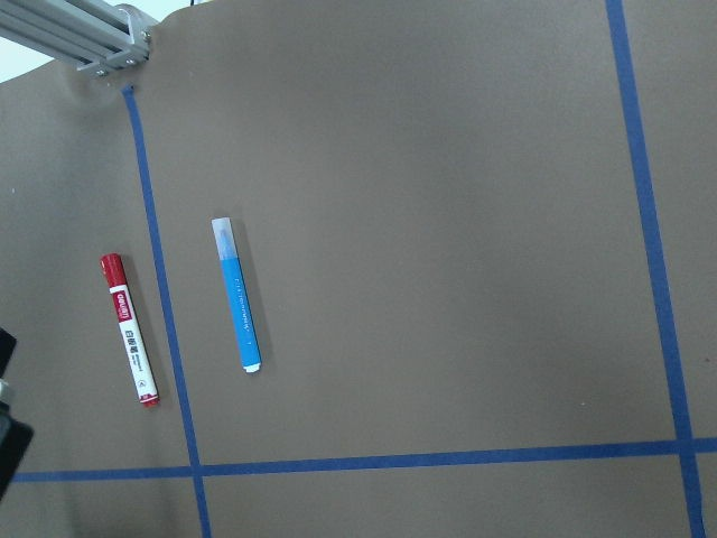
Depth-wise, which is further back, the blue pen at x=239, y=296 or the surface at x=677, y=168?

The blue pen at x=239, y=296 is more distant.

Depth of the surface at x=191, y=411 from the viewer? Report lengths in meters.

0.469 m from the camera.

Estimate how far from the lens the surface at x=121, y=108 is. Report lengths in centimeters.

About 47.8 cm from the camera.

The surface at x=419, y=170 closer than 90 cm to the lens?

yes

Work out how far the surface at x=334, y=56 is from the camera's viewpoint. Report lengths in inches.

16.4 in.

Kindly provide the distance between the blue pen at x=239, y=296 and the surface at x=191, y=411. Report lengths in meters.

They're about 0.121 m apart.

